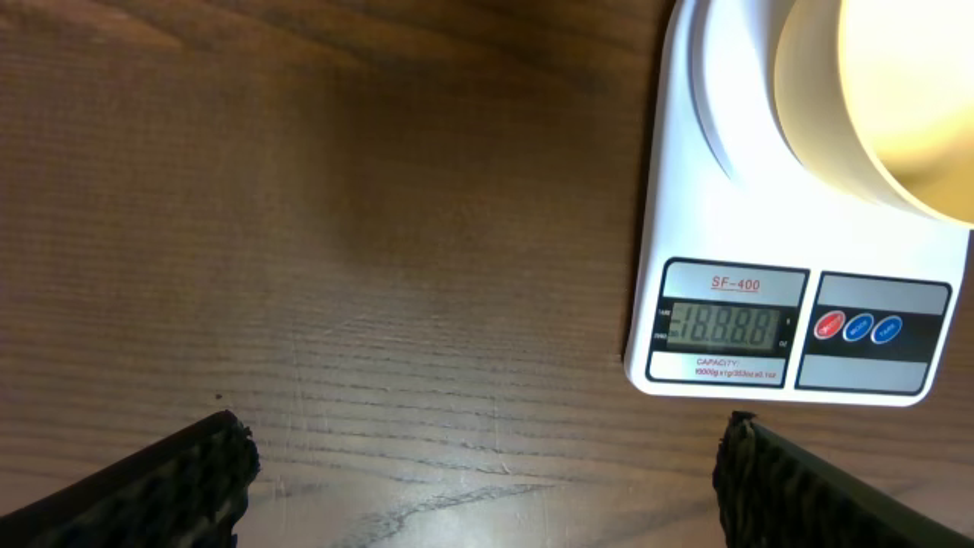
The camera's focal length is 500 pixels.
Left/right offset of the scale located at (716,183) with respect to the end effector? Right 0.094 meters
Looking through the wrist camera, do I go up or down to face the scale located at (716,183) head-on? Up
From the jaws, how far left or right is the bowl located at (883,92)? Right 0.154 meters
How much approach distance remains between the fingertips and the bowl located at (883,92)? Roughly 0.132 meters
How far does the hand have to reach forward to get level with the scale located at (716,183)? Roughly 0.129 meters
